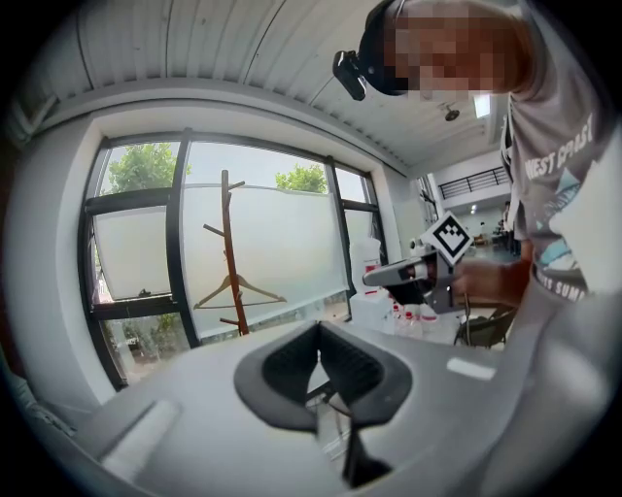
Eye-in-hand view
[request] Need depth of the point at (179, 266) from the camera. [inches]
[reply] roughly 32.5 inches
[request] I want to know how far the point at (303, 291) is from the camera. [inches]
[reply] roughly 59.0 inches
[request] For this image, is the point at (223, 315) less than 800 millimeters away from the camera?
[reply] no
